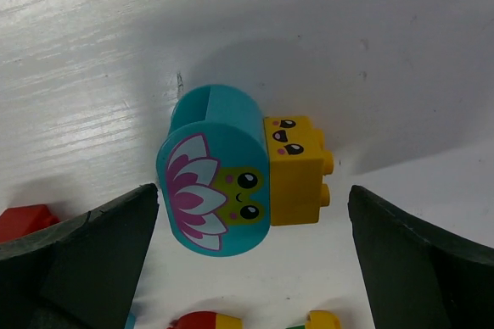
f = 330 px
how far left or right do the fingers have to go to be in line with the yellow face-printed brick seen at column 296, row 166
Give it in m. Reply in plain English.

The horizontal offset in the image from the tool tip to the yellow face-printed brick seen at column 296, row 166 is 0.017 m to the right.

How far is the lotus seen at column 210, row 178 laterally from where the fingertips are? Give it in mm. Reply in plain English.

In the left-right direction, the lotus seen at column 210, row 178 is displaced from the claw by 13 mm to the left.

